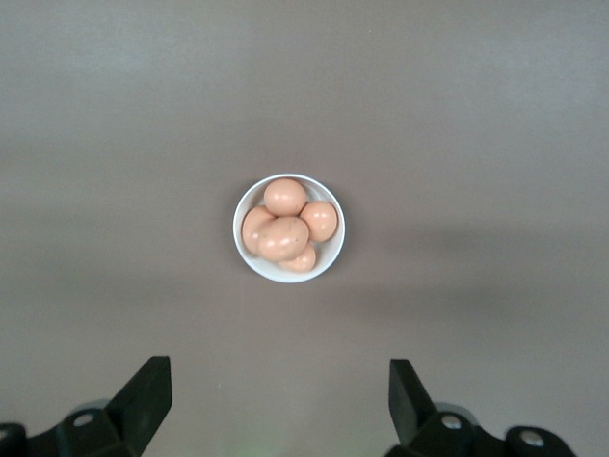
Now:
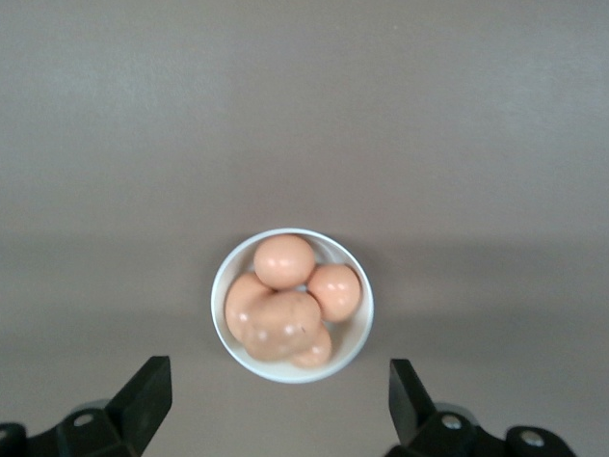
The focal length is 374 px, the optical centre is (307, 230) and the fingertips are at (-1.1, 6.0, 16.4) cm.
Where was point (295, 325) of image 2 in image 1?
[291, 237]
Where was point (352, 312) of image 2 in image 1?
[330, 236]
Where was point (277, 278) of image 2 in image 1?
[279, 207]
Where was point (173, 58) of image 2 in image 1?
[208, 46]
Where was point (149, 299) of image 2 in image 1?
[185, 224]
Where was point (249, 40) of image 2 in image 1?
[263, 35]
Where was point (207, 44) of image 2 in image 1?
[233, 37]
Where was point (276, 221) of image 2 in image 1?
[280, 170]
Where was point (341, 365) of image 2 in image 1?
[320, 271]
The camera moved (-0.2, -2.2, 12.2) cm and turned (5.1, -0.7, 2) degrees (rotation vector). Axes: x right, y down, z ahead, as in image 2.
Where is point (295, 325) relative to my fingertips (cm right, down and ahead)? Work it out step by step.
Match in image 1: (291, 237)
Lens distortion: small
Corrected for the turn = (291, 237) rotated by (-5.1, 0.7, -2) degrees = (296, 271)
Disparity in y = 271 − 325 = -54 px
Pixels from centre = 271 − 230 = 41 px
Depth = (focal length × move down − pixels from centre × move ahead) / disparity = (374 × (-2.2) − 41 × 12.2) / (-54) = (-822.8 − 500.2) / (-54) = -1323 / (-54) = 24.5 cm
Right of the camera = (x − centre x) × depth / focal length = (295 − 307) × 24.5 / 374 = -0.8 cm
Down from the camera = (y − centre y) × depth / focal length = (325 − 230) × 24.5 / 374 = 6.2 cm
From the fingertips = (right, down, depth) − fingertips = (-0.8, 6.2, 24.5) − (-1.1, 6.0, 16.4) = (0.3, 0.2, 8.1) cm
Would closing now pinch that exact spot? no
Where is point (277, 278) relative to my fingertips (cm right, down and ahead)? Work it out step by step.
Match in image 1: (279, 207)
Lens distortion: small
Corrected for the turn = (279, 207) rotated by (-5.1, 0.7, -2) degrees = (283, 241)
Disparity in y = 241 − 278 = -37 px
Pixels from centre = 241 − 230 = 11 px
Depth = (focal length × move down − pixels from centre × move ahead) / disparity = (374 × (-2.2) − 11 × 12.2) / (-37) = (-822.8 − 134.2) / (-37) = -957 / (-37) = 25.9 cm
Right of the camera = (x − centre x) × depth / focal length = (277 − 307) × 25.9 / 374 = -2.1 cm
Down from the camera = (y − centre y) × depth / focal length = (278 − 230) × 25.9 / 374 = 3.3 cm
From the fingertips = (right, down, depth) − fingertips = (-2.1, 3.3, 25.9) − (-1.1, 6.0, 16.4) = (-1.0, -2.7, 9.5) cm
Would closing now pinch that exact spot? no
